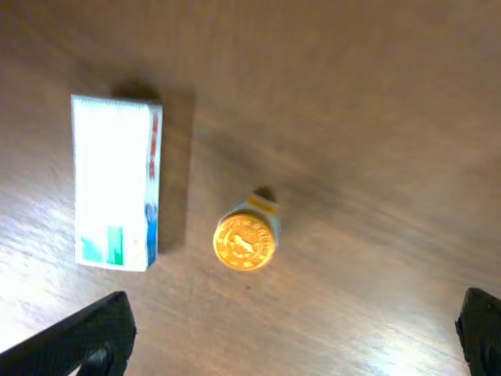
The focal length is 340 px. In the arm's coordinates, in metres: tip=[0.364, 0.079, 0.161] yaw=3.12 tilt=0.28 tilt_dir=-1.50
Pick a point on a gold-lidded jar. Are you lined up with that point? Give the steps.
Gold-lidded jar: pixel (246, 238)
Where the gripper would land: (304, 193)
Offset right in the picture: about -0.036 m
Offset up in the picture: about -0.019 m
Picture right, in the arm's axes = (cos(yaw), sin(yaw)) = (cos(3.12), sin(3.12)) = (-1.000, 0.022)
Picture up, in the arm's axes = (-sin(yaw), cos(yaw)) = (-0.022, -1.000)
Move = offset right * picture right + offset up * picture up = -0.036 * (-1.000, 0.022) + (-0.019) * (-0.022, -1.000) = (0.036, 0.018) m
Goal = tip + move = (0.364, 0.079) + (0.036, 0.018) = (0.400, 0.097) m
Length of the move = sqrt(0.036^2 + 0.018^2) = 0.040 m
Lined up (within 0.02 m)? 0.040 >= 0.02, so no
